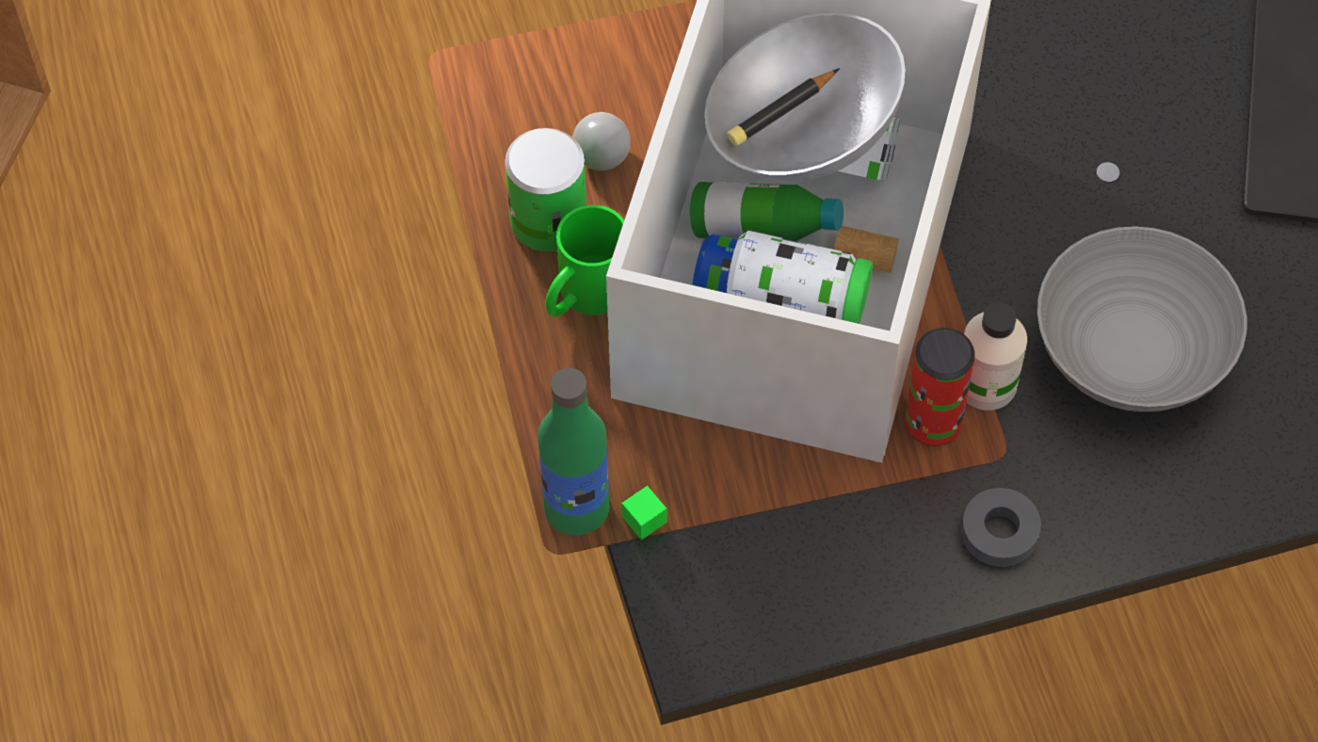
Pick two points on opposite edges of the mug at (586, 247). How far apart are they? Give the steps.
Actual span ≈ 10.1 cm
Edges: (575, 309), (594, 205)
Span in pixels = √((594 − 575)² + (309 − 205)²) = 106 px
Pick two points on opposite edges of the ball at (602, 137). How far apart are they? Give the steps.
Actual span ≈ 5.5 cm
Edges: (592, 114), (615, 167)
Span in pixels = √((615 − 592)² + (167 − 114)²) = 58 px
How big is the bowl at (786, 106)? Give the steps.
Actual span ≈ 19.1 cm
Edges: (710, 139), (902, 57)
Span in pixels = √((902 − 710)² + (139 − 57)²) = 209 px
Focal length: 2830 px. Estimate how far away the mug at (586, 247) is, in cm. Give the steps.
Distance from the camera = focal length × actual span ÷ span in pixels = 2830 × 10.1 ÷ 106 = 269.7 cm
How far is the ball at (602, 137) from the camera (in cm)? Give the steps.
Distance from the camera = focal length × actual span ÷ span in pixels = 2830 × 5.5 ÷ 58 = 268.4 cm
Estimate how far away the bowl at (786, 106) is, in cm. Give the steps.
Distance from the camera = focal length × actual span ÷ span in pixels = 2830 × 19.1 ÷ 209 = 258.6 cm
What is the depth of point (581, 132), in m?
2.733
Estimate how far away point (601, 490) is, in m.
2.524
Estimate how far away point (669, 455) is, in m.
2.616
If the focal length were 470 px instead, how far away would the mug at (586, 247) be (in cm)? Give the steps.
Distance from the camera = focal length × actual span ÷ span in pixels = 470 × 10.1 ÷ 106 = 44.8 cm
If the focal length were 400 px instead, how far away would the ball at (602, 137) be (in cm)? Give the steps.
Distance from the camera = focal length × actual span ÷ span in pixels = 400 × 5.5 ÷ 58 = 37.9 cm
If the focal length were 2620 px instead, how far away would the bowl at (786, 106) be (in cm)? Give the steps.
Distance from the camera = focal length × actual span ÷ span in pixels = 2620 × 19.1 ÷ 209 = 239.4 cm
